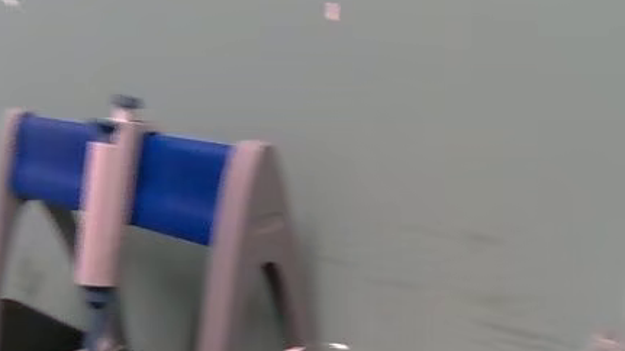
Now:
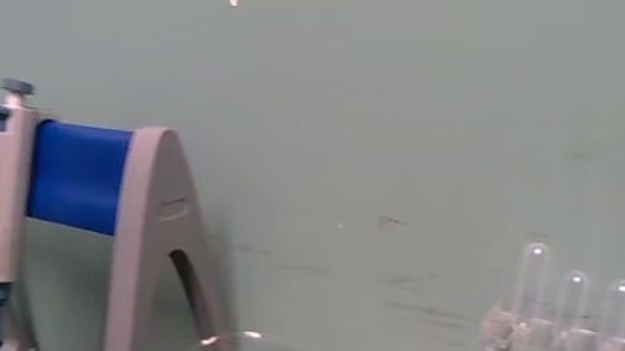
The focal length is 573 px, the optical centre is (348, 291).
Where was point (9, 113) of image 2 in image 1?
[118, 127]
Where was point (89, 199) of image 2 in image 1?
[188, 210]
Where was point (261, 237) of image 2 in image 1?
[350, 250]
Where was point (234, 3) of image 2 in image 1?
[331, 17]
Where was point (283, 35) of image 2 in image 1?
[383, 50]
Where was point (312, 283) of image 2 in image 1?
[400, 299]
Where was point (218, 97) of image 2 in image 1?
[314, 111]
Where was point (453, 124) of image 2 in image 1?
[558, 142]
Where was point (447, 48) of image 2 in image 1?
[555, 64]
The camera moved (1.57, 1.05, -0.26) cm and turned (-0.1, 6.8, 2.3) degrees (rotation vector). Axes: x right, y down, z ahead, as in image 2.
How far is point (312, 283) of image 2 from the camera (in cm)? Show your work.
Same point in image 1: (400, 299)
Lens distortion: small
Corrected for the turn = (400, 299) rotated by (0.1, -6.8, -2.3) degrees = (332, 297)
Shift in x = 332 - 312 = 20 px
Pixels from centre = 332 - 348 = -16 px
Depth = (focal length * move right - pixels from centre * move ahead) / shift = (573 * 1.57 - (-16) * (-0.26)) / 20 = (899.61 - 4.16) / 20 = 895.45 / 20 = 44.8 cm
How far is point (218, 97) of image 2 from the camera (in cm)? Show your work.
Same point in image 1: (314, 111)
Lens distortion: small
Corrected for the turn = (314, 111) rotated by (0.1, -6.8, -2.3) degrees = (238, 110)
Shift in x = 238 - 218 = 20 px
Pixels from centre = 238 - 348 = -110 px
Depth = (focal length * move right - pixels from centre * move ahead) / shift = (573 * 1.57 - (-110) * (-0.26)) / 20 = (899.61 - 28.6) / 20 = 871.01 / 20 = 43.6 cm
